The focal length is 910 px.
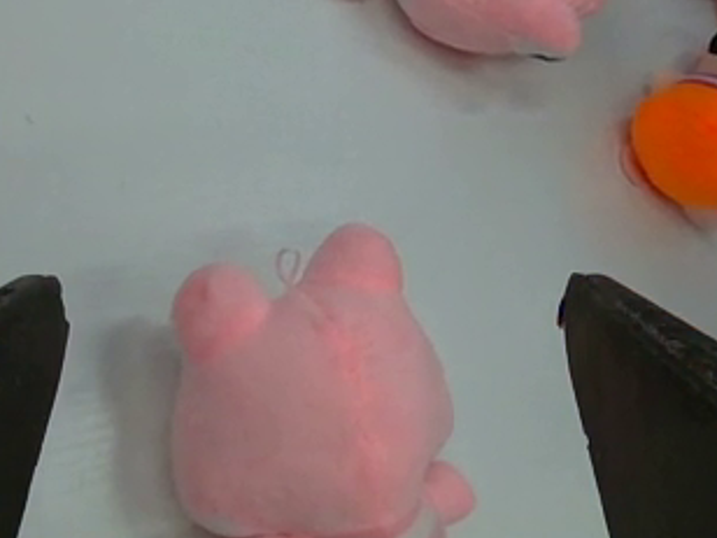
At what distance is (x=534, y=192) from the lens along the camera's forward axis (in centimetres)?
52.9

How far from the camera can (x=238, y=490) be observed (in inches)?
13.17

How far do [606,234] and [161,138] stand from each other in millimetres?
274

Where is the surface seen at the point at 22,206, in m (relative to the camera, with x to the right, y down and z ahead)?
(-0.142, -0.027, 0.381)

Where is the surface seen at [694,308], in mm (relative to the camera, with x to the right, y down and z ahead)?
(207, 24, 566)

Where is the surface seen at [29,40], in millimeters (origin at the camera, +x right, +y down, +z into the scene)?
(-149, -104, 403)

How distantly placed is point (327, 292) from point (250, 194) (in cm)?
10.4

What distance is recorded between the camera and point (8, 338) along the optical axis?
125mm

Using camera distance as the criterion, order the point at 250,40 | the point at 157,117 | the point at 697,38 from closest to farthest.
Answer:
1. the point at 157,117
2. the point at 250,40
3. the point at 697,38

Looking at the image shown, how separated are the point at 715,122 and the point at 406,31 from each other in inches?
7.34

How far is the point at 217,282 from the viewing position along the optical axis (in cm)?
34.3

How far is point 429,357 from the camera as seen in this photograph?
1.209 feet

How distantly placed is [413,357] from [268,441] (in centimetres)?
6.5

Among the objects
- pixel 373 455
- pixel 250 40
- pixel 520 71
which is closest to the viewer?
pixel 373 455

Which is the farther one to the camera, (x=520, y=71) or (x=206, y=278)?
(x=520, y=71)

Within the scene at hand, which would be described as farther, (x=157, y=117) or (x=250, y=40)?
(x=250, y=40)

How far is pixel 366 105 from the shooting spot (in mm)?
487

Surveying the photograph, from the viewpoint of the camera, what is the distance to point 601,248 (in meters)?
0.54

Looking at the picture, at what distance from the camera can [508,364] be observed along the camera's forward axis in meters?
0.48

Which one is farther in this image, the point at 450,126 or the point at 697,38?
the point at 697,38

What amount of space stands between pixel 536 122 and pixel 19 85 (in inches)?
11.80

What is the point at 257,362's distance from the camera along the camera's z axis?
0.33 metres

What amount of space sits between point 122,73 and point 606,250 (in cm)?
29.7
